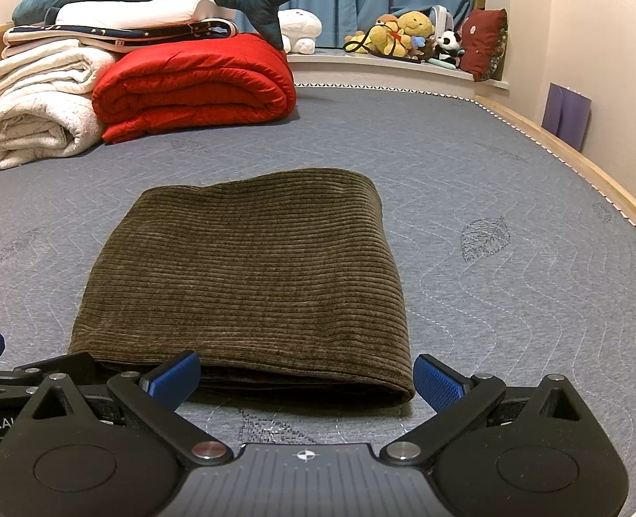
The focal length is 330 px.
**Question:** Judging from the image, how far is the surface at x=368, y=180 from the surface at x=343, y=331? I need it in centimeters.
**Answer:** Approx. 21.8 cm

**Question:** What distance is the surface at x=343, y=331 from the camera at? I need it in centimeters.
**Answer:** Approx. 22.6 cm

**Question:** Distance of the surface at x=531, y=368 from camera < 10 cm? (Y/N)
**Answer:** N

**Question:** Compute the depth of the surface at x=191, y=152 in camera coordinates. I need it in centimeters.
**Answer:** Approx. 69.8 cm

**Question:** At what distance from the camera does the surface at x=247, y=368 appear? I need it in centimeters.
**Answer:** Approx. 20.3 cm

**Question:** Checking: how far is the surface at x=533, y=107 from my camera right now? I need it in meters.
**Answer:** Approx. 1.213 m

